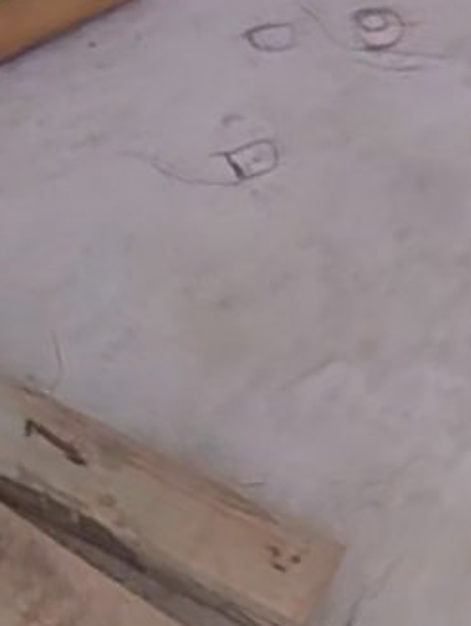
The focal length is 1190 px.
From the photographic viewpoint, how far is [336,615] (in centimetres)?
60.4

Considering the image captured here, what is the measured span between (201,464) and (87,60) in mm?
309

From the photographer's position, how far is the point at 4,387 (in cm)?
60.7

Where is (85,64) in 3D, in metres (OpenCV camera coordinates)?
(-0.101, -0.167, 0.786)

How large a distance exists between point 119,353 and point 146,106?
19.0 cm

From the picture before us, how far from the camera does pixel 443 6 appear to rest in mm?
855

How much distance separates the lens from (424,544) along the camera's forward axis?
0.633 meters

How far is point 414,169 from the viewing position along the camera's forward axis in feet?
2.537

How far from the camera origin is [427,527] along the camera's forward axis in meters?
0.639

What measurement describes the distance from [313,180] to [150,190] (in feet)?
0.345

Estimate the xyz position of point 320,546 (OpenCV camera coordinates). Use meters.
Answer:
(0.041, 0.113, 0.586)

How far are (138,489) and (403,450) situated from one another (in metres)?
0.157

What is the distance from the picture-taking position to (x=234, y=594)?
57.1 cm

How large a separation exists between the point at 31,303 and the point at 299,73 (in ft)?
0.857

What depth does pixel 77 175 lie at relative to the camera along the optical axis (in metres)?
0.739

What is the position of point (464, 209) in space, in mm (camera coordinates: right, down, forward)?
(144, -66, 759)

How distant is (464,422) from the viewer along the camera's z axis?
26.47 inches
